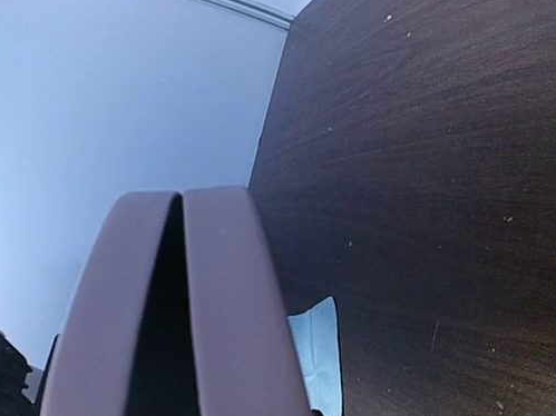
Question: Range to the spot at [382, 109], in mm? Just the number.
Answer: 329

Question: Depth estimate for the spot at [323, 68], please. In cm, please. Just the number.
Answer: 48.3

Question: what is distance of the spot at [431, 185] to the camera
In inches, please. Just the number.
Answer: 9.8

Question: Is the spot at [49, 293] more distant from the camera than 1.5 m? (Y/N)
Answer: N

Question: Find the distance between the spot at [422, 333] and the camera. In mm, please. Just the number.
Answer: 219

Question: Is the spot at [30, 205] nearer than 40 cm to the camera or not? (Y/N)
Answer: N

